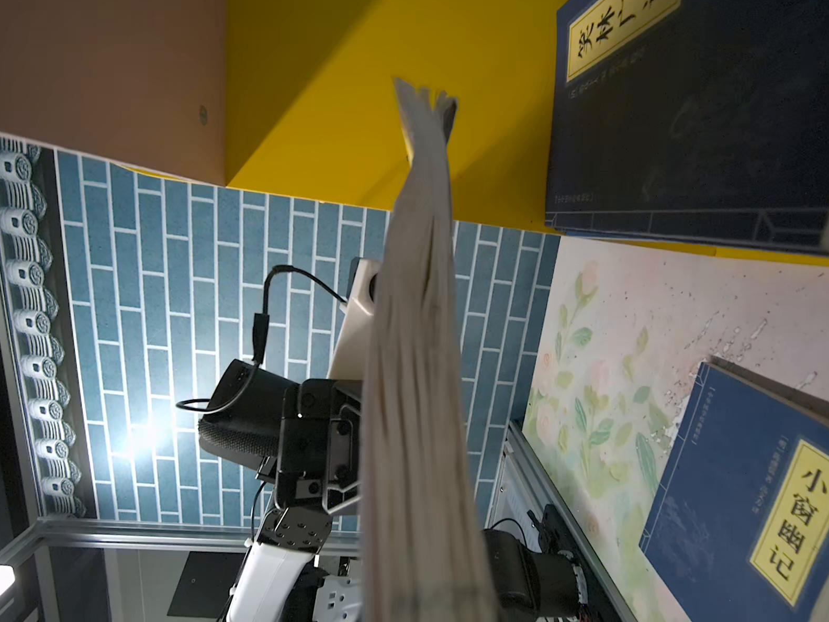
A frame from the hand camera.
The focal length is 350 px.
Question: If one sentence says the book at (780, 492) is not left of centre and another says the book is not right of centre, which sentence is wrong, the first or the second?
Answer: the second

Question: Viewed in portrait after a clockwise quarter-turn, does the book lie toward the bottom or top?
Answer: bottom

